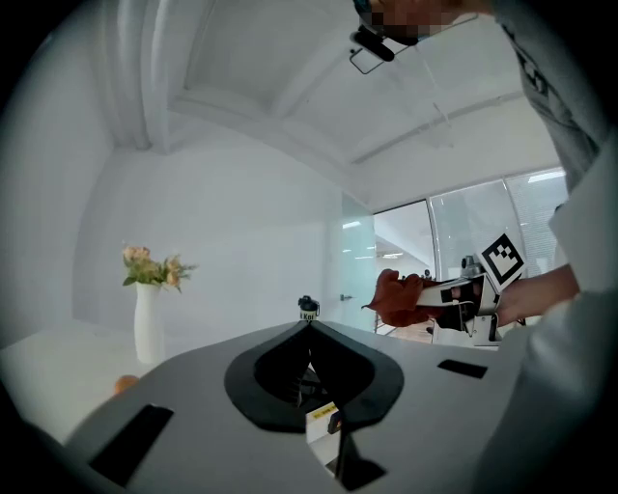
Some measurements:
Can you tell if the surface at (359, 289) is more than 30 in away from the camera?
Yes.
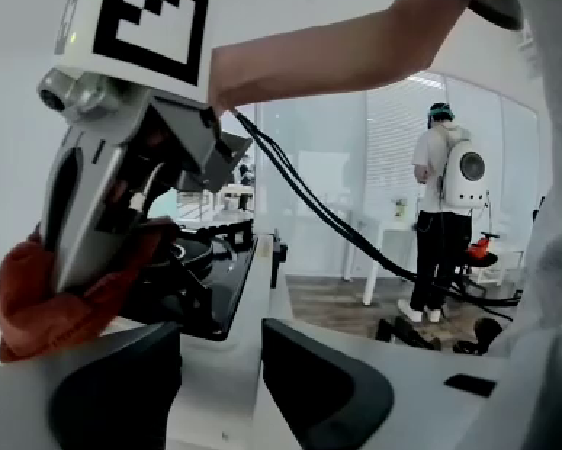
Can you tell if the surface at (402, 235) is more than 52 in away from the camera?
Yes.
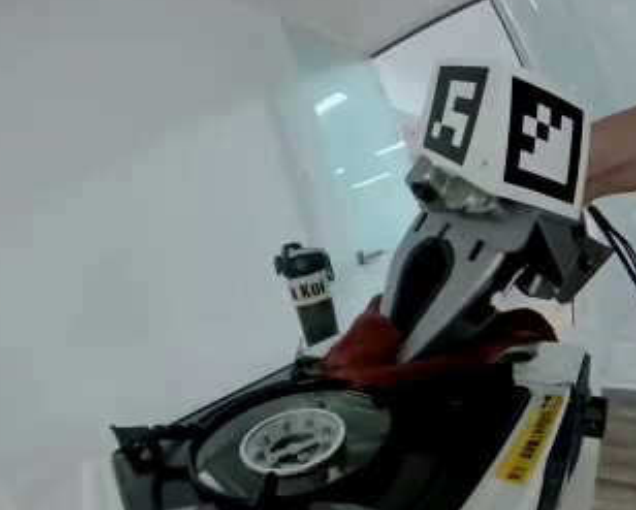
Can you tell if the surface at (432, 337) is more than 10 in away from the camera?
No.
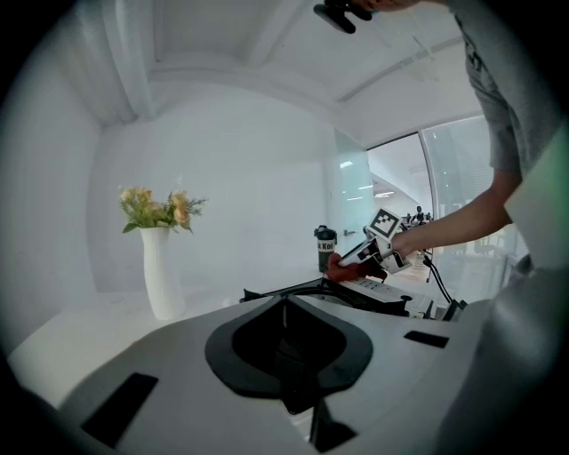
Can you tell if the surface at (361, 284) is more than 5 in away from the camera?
Yes.
